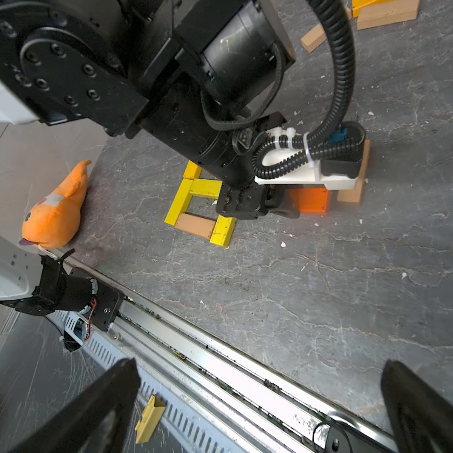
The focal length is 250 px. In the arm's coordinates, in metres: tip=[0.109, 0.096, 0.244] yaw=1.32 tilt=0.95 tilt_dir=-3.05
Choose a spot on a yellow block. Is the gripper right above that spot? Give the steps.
Yellow block: at (182, 200)
Spot straight below the gripper: (351, 354)
Gap right in the picture ≈ -0.278 m
Gap up in the picture ≈ 0.242 m
Picture right, in the arm's axes = (cos(yaw), sin(yaw)) = (cos(1.32), sin(1.32)) = (0.248, 0.969)
Picture up, in the arm's axes = (-sin(yaw), cos(yaw)) = (-0.969, 0.248)
Move = gap right · picture right + gap up · picture up = -0.278 · (0.248, 0.969) + 0.242 · (-0.969, 0.248) = (-0.303, -0.209) m
Target = tip + move = (0.109, 0.096) + (-0.303, -0.209) = (-0.194, -0.113) m
Length of the move = √((-0.303)² + (-0.209)²) = 0.368 m
Lined up (within 0.02 m)? 0.368 ≥ 0.02, so no
